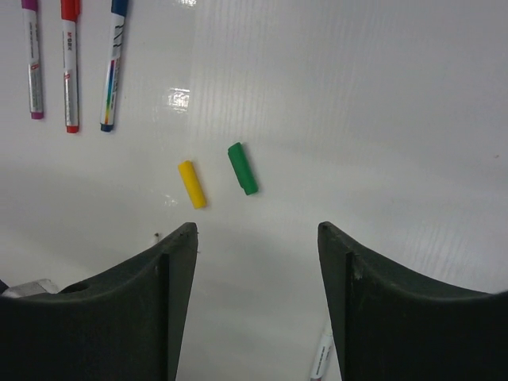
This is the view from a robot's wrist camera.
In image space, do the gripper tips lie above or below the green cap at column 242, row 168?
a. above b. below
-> b
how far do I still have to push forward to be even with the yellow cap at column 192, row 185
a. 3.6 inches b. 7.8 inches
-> a
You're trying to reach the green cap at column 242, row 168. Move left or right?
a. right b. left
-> b
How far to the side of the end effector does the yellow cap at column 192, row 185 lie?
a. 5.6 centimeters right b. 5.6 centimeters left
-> b
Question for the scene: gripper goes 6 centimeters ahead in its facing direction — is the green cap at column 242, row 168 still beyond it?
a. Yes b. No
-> a
